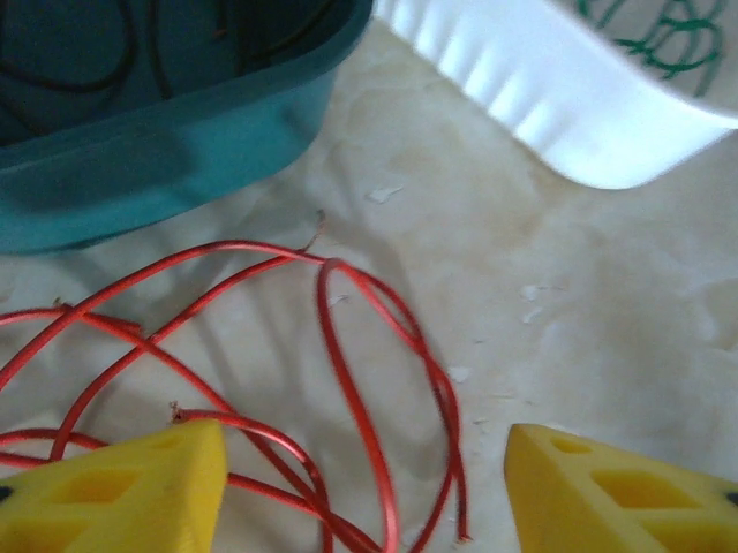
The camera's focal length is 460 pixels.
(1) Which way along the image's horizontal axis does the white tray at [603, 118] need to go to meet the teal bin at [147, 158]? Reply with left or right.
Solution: left
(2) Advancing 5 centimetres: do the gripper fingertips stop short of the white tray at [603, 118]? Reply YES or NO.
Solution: YES
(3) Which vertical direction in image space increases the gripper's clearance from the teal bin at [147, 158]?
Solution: down
